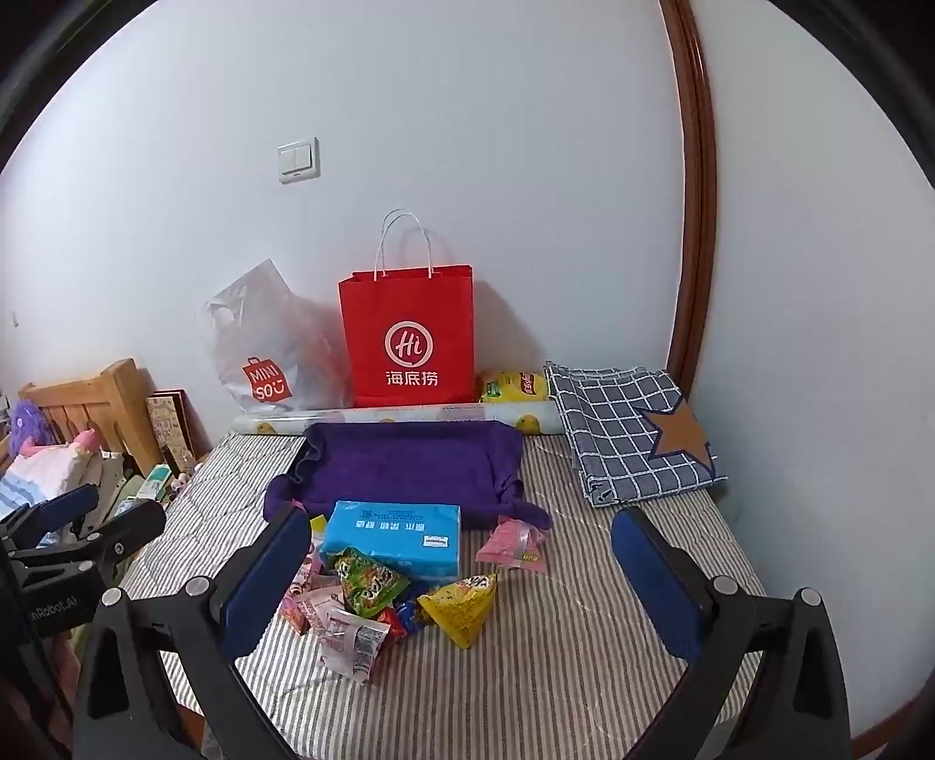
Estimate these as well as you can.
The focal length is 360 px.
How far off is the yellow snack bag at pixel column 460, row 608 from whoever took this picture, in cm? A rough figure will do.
31
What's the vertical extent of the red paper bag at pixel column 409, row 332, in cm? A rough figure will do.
27
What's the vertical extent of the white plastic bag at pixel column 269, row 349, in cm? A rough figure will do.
30
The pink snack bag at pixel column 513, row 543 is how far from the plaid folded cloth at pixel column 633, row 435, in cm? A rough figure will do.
32
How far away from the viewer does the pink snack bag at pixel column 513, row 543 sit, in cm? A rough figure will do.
37
